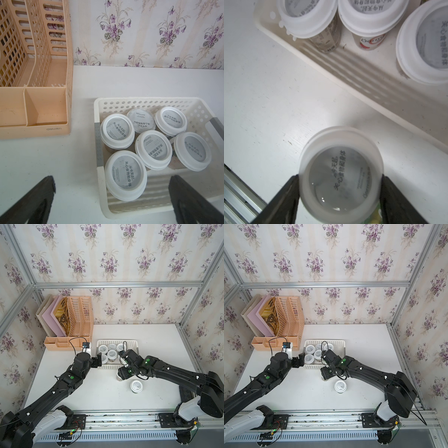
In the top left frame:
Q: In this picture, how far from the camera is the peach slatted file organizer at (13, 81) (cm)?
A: 36.5 centimeters
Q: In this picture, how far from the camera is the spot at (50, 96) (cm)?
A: 28.6 centimeters
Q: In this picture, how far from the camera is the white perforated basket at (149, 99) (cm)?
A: 31.8 centimeters
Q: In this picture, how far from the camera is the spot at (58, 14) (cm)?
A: 38.6 centimeters
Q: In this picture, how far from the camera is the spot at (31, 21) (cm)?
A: 30.4 centimeters
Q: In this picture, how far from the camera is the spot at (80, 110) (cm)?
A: 36.5 centimeters
